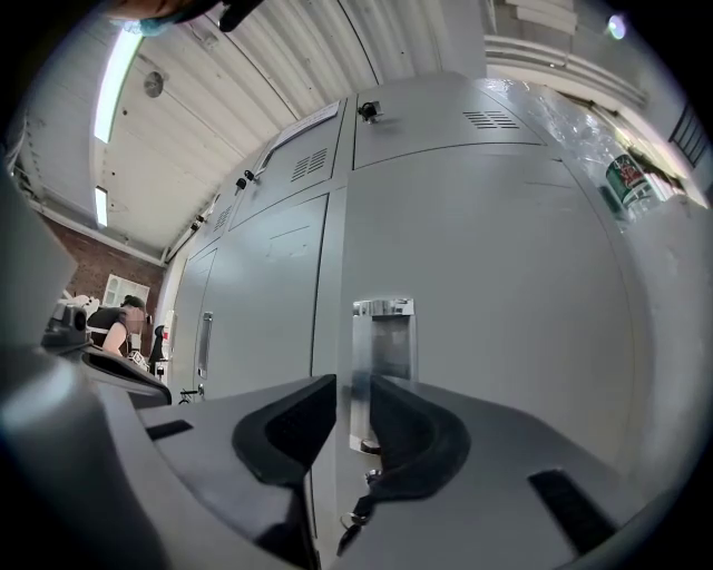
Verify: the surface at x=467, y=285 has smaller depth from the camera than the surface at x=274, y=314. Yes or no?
Yes

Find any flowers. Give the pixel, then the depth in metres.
I don't see any flowers in this image.

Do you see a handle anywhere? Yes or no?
Yes

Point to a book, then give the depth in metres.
I can't answer that: there isn't a book in the photo.

